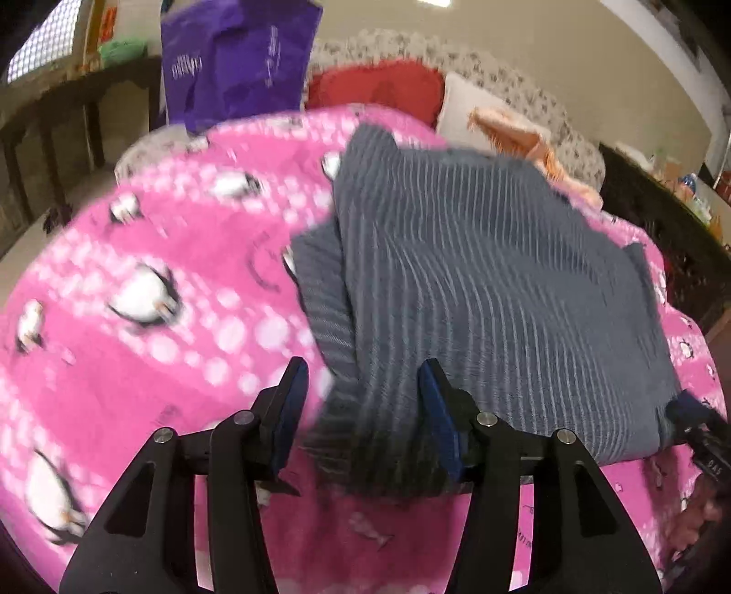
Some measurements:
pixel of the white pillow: (466, 110)
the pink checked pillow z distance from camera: Not in this picture.
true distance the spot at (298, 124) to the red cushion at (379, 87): 533 millimeters.
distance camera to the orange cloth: 560 millimeters.
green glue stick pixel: Not in frame.
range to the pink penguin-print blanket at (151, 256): 155 millimeters.
